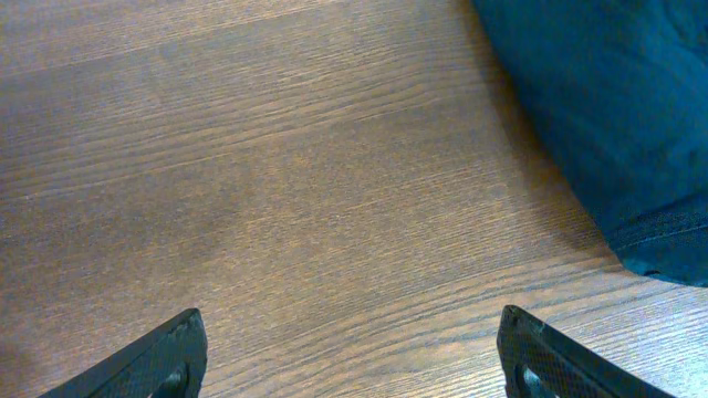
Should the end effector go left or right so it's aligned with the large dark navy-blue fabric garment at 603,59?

Right.

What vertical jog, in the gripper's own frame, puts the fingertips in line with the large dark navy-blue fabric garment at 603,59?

2.2 inches up.

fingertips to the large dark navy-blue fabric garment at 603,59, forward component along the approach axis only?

5.9 inches.

